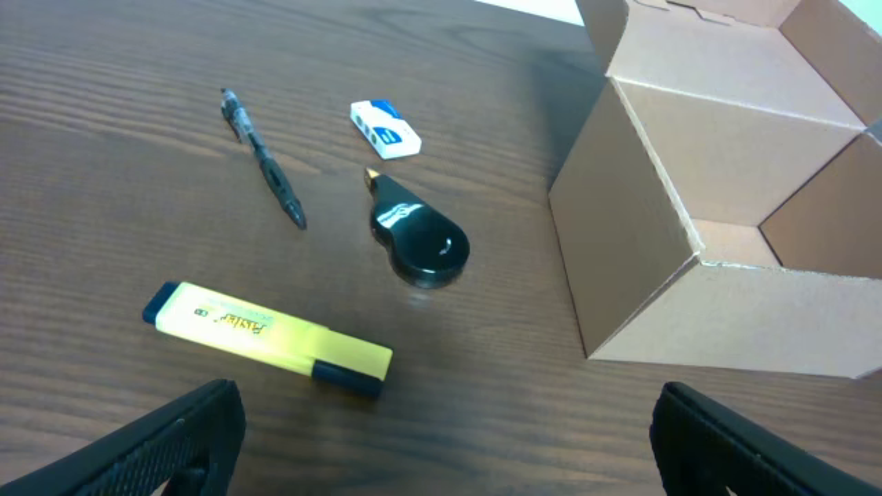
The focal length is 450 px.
longest side of the highlighter	5in
further back: the pen at (234, 112) or the highlighter	the pen
width across the highlighter	1in
